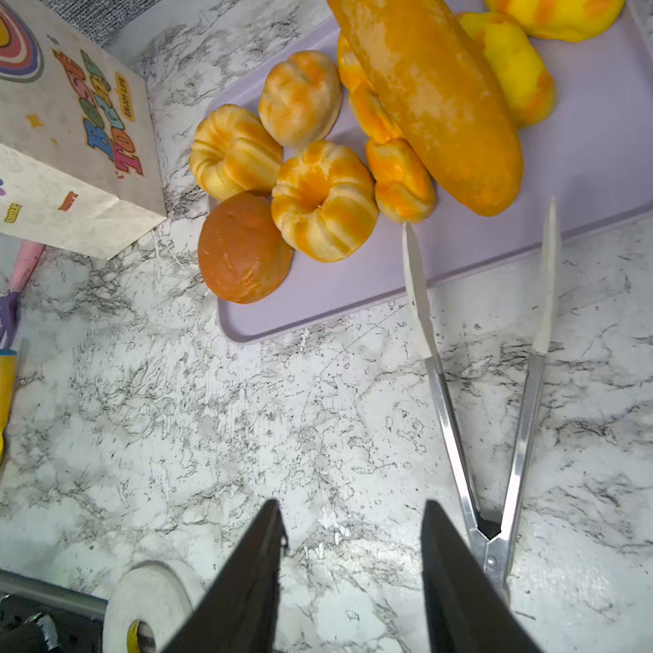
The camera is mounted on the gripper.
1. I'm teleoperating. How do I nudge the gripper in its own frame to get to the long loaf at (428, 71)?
Right: 5.0cm; up: 11.1cm; forward: 20.3cm
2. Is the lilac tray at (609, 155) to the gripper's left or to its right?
Right
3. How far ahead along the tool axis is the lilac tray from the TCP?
20.0cm
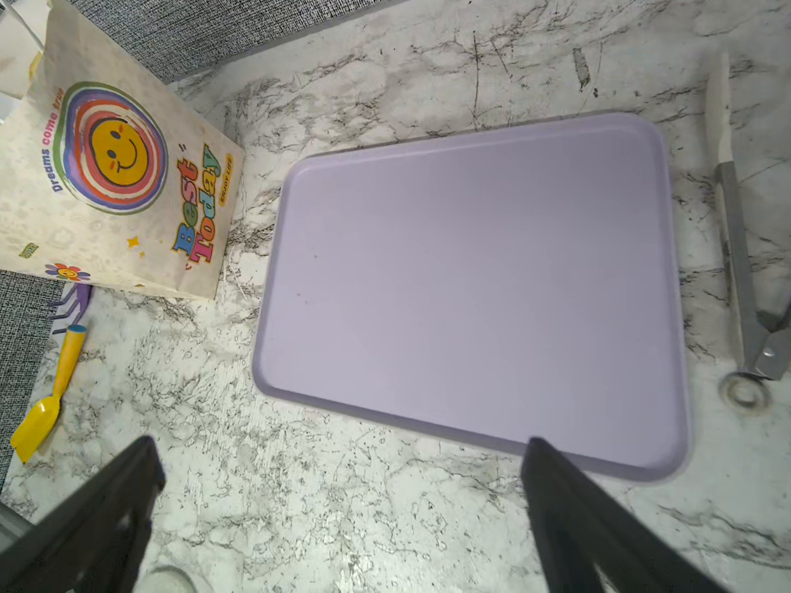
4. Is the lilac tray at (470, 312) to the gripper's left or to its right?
Right
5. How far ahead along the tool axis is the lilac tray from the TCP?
21.3cm
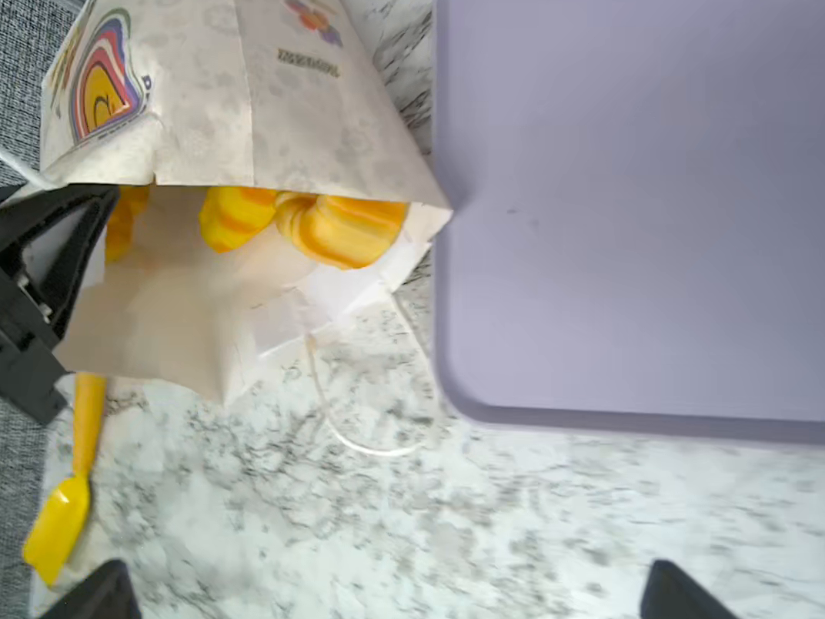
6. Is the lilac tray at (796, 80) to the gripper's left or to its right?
Right
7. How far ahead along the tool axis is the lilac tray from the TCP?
17.0cm
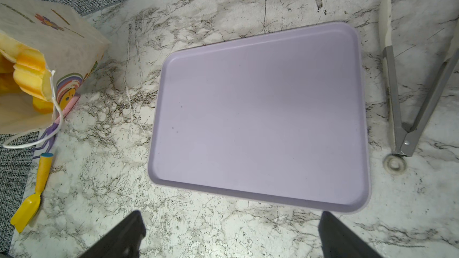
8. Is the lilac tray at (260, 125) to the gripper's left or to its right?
Right
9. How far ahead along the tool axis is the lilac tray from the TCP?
21.1cm
